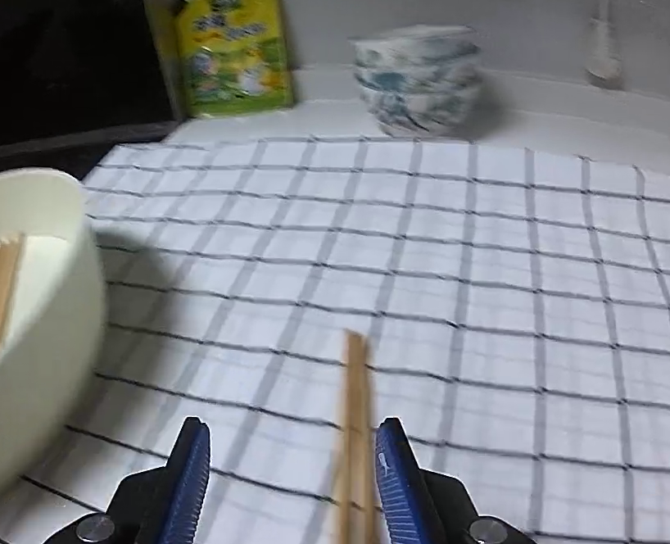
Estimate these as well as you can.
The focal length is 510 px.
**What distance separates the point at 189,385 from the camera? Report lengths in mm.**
263 mm

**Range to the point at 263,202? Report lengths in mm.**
400 mm

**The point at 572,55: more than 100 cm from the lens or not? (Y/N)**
N

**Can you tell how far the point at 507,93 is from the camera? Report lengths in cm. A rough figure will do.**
52 cm

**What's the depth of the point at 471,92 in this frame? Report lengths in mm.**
430 mm

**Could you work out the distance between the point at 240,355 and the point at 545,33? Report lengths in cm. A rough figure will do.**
46 cm

